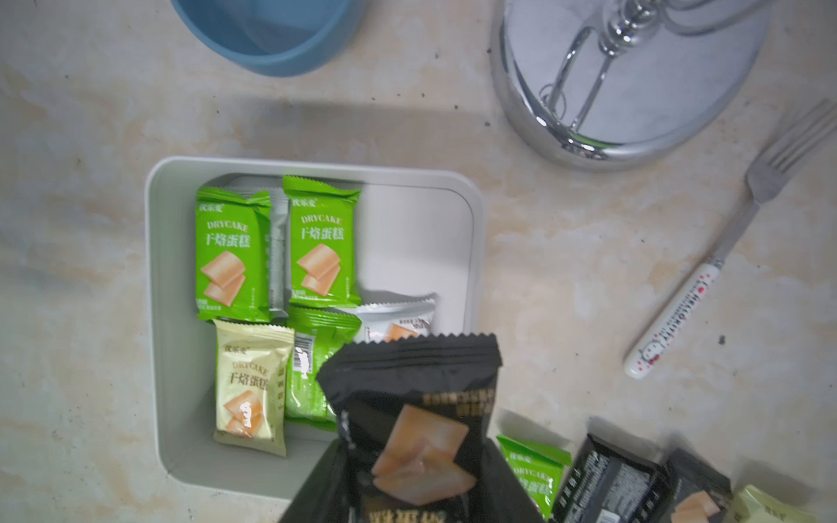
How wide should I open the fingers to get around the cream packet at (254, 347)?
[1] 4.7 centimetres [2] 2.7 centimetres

1

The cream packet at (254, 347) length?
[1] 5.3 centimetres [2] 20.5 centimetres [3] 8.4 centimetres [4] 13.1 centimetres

3

